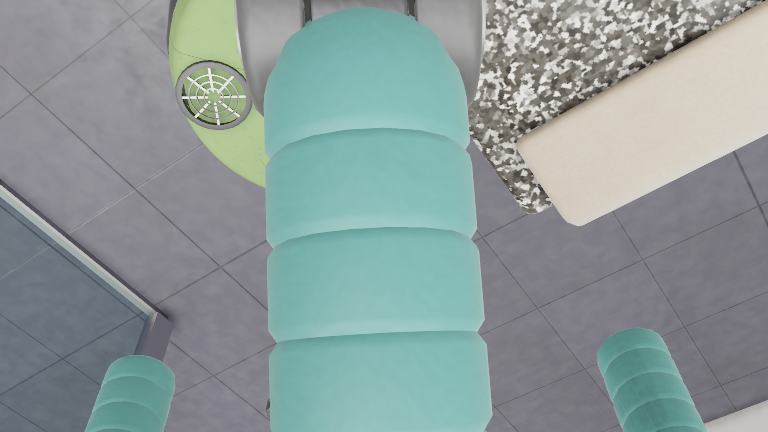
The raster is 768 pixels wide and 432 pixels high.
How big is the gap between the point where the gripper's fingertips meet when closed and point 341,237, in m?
0.091

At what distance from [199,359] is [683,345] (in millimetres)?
1375

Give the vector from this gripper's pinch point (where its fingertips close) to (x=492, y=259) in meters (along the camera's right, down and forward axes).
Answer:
(0.278, 0.105, 1.725)

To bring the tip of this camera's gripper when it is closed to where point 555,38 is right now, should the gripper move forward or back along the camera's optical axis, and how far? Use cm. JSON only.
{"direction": "forward", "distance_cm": 42.3}

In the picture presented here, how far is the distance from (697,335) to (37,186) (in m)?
1.770

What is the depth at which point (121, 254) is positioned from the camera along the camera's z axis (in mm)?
1834

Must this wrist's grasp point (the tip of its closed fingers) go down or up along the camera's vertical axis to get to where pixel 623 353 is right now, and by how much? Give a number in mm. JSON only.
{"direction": "down", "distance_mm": 20}

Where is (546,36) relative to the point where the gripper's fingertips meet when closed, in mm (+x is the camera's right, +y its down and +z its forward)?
(125, -143, 422)

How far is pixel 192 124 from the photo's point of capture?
4.425 feet

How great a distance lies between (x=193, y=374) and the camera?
2108mm

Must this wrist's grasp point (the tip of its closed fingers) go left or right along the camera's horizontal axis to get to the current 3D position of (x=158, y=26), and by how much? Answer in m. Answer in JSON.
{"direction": "left", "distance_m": 0.457}

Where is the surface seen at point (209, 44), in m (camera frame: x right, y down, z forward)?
(-0.299, -0.294, 1.246)

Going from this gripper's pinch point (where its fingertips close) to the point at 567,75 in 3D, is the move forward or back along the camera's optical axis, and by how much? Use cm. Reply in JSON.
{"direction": "forward", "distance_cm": 44.2}

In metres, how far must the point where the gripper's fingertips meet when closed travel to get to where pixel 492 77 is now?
0.465

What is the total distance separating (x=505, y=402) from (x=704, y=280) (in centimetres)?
68.3

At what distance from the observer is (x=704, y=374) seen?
6.998 feet

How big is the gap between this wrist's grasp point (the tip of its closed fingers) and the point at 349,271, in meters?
0.092

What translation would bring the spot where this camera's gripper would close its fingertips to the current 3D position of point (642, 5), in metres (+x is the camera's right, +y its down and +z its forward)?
(0.193, -0.163, 0.408)

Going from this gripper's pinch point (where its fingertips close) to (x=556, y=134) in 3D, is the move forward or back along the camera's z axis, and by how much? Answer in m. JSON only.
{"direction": "forward", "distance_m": 0.454}

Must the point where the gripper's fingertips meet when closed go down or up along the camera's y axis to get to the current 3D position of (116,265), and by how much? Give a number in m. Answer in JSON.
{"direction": "down", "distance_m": 0.120}
